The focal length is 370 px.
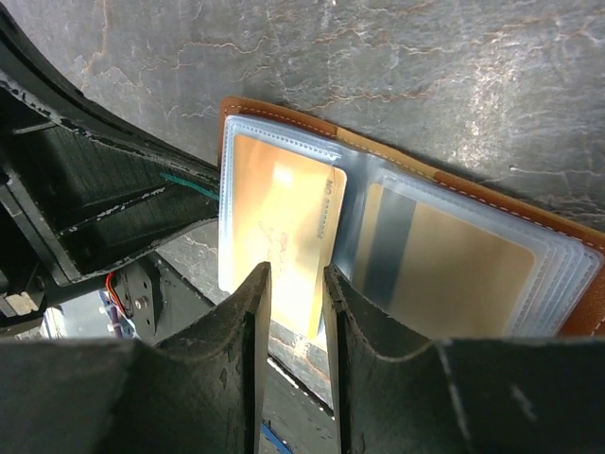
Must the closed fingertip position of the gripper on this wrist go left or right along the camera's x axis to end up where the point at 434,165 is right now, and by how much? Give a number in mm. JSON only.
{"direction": "right", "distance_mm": 46}

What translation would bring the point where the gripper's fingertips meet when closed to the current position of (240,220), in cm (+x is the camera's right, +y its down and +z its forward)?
(-2.6, -2.1, 2.2)

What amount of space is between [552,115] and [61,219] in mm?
168

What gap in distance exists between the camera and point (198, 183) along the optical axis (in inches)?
6.55

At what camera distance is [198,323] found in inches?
3.50

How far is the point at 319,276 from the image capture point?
15.7 centimetres

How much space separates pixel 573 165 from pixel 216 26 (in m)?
0.156

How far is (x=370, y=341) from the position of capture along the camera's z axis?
7.4cm

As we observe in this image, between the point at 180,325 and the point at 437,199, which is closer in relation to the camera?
the point at 437,199

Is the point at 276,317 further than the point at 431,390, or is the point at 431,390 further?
the point at 276,317

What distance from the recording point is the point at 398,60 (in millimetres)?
119

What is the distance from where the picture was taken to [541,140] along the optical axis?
3.88 inches

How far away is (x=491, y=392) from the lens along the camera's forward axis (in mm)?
31

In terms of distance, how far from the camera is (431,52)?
0.111m

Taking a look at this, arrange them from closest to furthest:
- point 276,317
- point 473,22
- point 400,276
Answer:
point 473,22 → point 400,276 → point 276,317

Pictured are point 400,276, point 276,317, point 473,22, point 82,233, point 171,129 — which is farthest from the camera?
point 171,129

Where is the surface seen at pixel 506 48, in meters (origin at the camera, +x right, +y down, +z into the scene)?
(0.055, -0.048, 0.098)

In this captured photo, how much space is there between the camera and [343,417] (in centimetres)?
8.7

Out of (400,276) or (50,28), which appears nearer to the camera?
(400,276)

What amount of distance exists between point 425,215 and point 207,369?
3.46 inches

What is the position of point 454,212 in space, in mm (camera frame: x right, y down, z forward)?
(46, -5, 110)

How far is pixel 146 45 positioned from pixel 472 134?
0.650 ft

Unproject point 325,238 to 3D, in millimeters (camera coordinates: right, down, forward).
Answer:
(10, 4, 146)

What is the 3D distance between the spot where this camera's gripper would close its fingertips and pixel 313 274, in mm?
12

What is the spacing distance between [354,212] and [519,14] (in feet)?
0.241

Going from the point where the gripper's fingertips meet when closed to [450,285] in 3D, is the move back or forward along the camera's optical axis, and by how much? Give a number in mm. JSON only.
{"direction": "back", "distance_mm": 33}

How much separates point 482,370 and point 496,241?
3.18 inches
